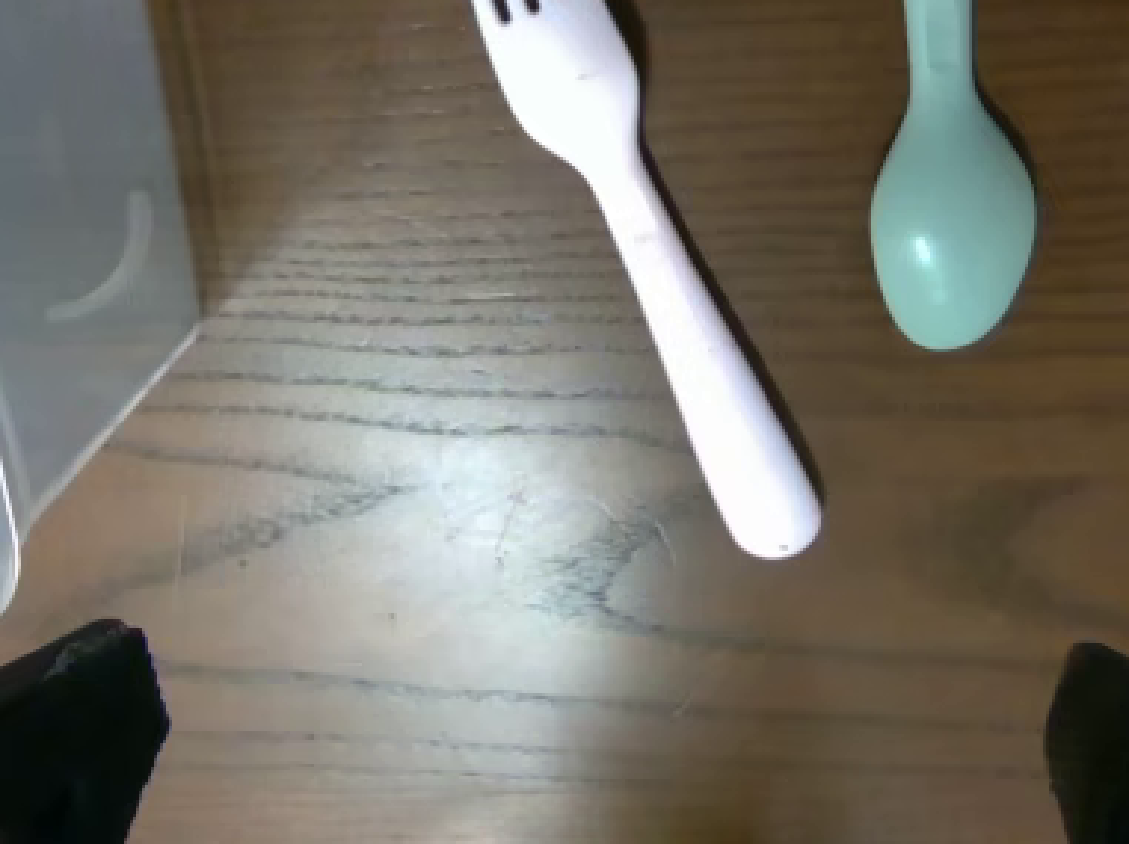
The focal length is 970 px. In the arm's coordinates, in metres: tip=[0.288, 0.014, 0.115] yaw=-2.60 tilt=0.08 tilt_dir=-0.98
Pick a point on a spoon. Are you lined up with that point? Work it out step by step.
Spoon: pixel (949, 214)
Where the gripper would land: (595, 322)
Offset right in the image ≈ 0.071 m
Offset up in the image ≈ 0.027 m
Image right, in the arm's axes = (cos(yaw), sin(yaw)) = (cos(-2.60), sin(-2.60)) = (-0.857, -0.516)
Image up, in the arm's axes = (-sin(yaw), cos(yaw)) = (0.516, -0.857)
Move = offset right × image right + offset up × image up = 0.071 × (-0.857, -0.516) + 0.027 × (0.516, -0.857) = (-0.047, -0.060) m
Goal = tip + move = (0.288, 0.014) + (-0.047, -0.060) = (0.241, -0.046) m
Distance to move = √((-0.047)² + (-0.060)²) = 0.076 m
Lined up (within 0.02 m)? 0.076 ≥ 0.02, so no
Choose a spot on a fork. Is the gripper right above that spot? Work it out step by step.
Fork: pixel (555, 42)
Where the gripper would land: (595, 322)
Offset right in the image ≈ -0.008 m
Offset up in the image ≈ 0.061 m
Image right, in the arm's axes = (cos(yaw), sin(yaw)) = (cos(-2.60), sin(-2.60)) = (-0.857, -0.516)
Image up, in the arm's axes = (-sin(yaw), cos(yaw)) = (0.516, -0.857)
Move = offset right × image right + offset up × image up = -0.008 × (-0.857, -0.516) + 0.061 × (0.516, -0.857) = (0.038, -0.048) m
Goal = tip + move = (0.288, 0.014) + (0.038, -0.048) = (0.326, -0.034) m
Distance to move = √(0.038² + (-0.048)²) = 0.061 m
Lined up (within 0.02 m)? 0.061 ≥ 0.02, so no
